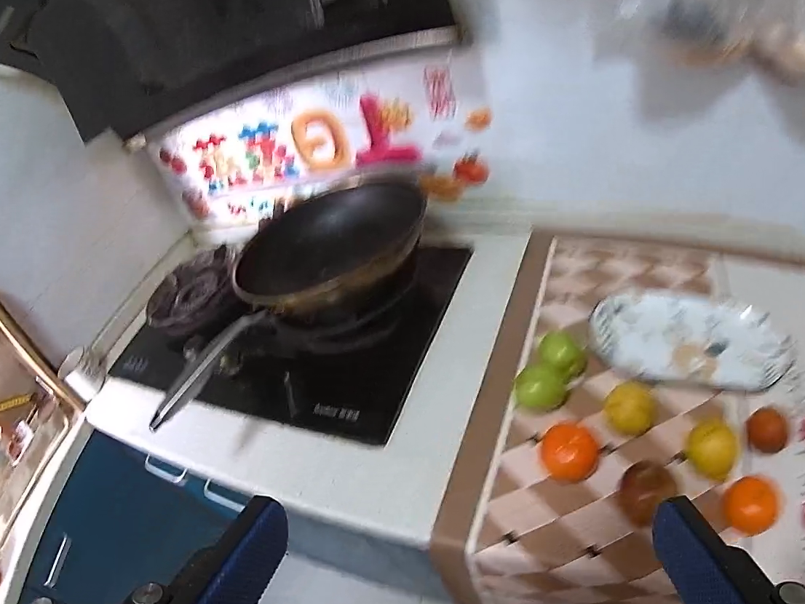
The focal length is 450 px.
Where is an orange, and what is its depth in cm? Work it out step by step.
Position in the image: (567, 450)
Opposite edges: (546, 469), (592, 434)
Apparent span = √((592 - 546)² + (469 - 434)²) = 58 px
Physical span ≈ 5.7 cm
Distance = focal length · physical span / apparent span = 450 · 5.7 / 58 = 44.2 cm
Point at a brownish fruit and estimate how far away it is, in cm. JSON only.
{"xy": [765, 424], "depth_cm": 40.5}
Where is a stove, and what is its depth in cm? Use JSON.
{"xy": [353, 394], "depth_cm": 57.3}
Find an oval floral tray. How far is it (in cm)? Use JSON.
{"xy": [652, 335], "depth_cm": 55.4}
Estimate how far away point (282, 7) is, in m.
0.340
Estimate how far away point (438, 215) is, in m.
0.795
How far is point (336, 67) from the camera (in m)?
0.516
